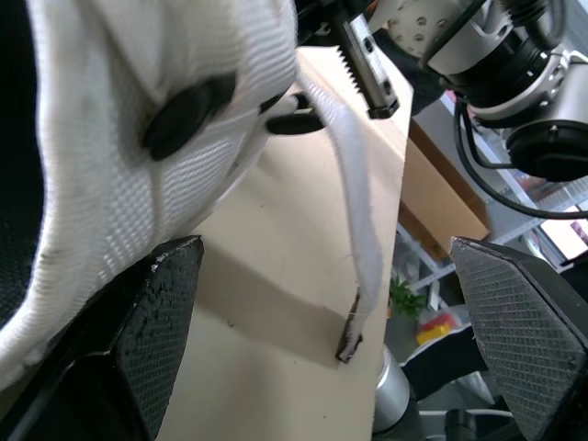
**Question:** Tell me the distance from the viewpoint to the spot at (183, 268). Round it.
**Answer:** 3 in.

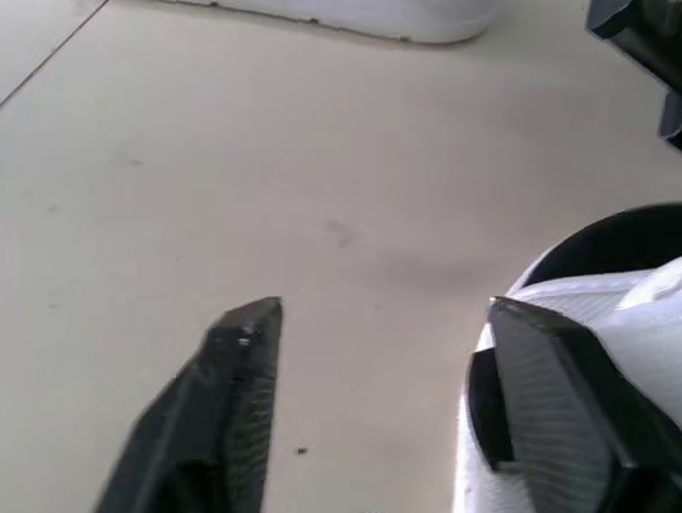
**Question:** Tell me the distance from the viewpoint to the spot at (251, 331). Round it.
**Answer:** 3 in.

